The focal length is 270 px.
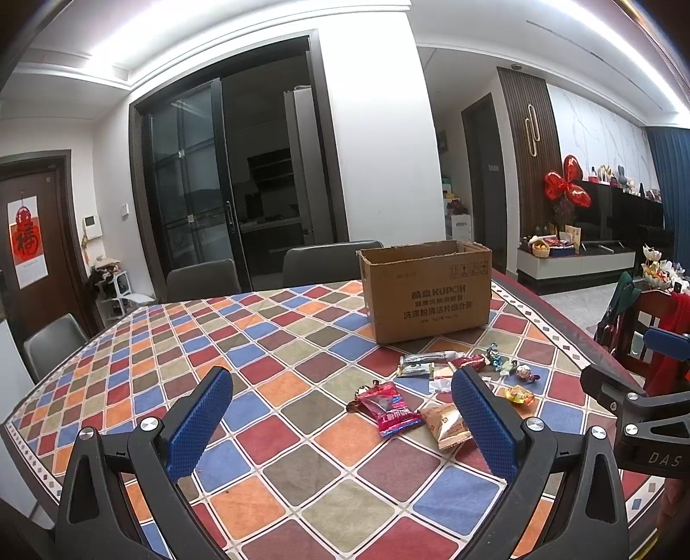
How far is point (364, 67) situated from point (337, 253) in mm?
1238

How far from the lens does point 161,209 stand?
1.616 meters

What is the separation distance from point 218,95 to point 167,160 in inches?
23.98

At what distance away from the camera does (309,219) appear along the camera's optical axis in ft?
5.819

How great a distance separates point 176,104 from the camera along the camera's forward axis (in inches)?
51.60

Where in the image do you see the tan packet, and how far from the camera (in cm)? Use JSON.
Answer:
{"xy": [446, 424], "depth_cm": 24.3}

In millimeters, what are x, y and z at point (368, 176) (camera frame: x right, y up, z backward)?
(150, 669, -1413)

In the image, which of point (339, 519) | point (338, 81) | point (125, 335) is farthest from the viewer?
point (338, 81)

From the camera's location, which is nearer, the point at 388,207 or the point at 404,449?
the point at 404,449

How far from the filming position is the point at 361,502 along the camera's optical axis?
0.667ft

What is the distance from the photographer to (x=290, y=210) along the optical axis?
357.1 cm

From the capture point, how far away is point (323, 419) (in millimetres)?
326

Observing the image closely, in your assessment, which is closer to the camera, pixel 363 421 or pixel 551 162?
pixel 363 421

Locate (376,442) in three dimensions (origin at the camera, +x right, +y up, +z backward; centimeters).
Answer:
(4.1, -17.8, -27.8)

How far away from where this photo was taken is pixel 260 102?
2.776 meters

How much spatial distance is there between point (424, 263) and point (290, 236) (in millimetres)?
3311

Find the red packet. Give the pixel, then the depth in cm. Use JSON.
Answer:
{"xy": [390, 407], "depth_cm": 30.3}

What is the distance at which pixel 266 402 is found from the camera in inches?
14.42

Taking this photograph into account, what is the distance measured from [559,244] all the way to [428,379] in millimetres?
2476
